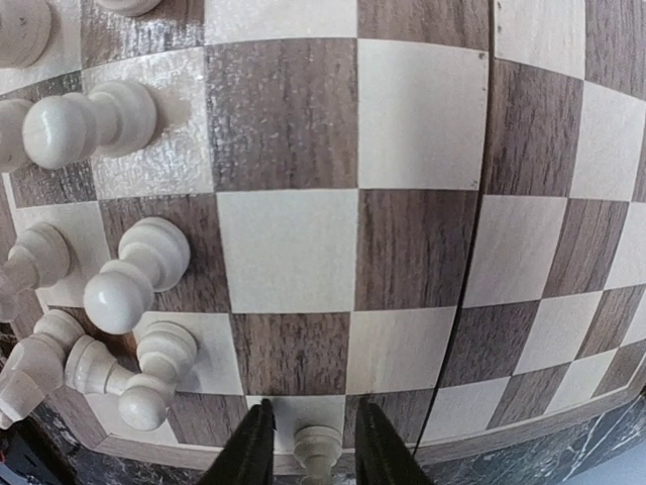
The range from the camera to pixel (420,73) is 2.4 inches.
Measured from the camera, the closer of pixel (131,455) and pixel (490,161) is pixel (490,161).
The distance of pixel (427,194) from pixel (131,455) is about 5.8 inches.
